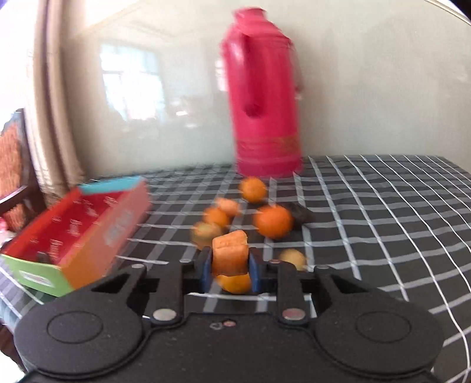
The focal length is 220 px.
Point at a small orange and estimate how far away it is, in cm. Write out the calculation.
Position in the image: (252, 189)
Opposite edges: (241, 180), (263, 198)
Size in the image = sqrt((263 - 241)**2 + (198 - 180)**2) = 28 px
Physical size ~ 4.4 cm
Distance = focal length * physical size / size in the image = 220 * 4.4 / 28 = 34.6 cm
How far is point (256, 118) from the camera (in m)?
0.379
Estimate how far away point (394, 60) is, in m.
0.361
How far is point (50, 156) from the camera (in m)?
0.525
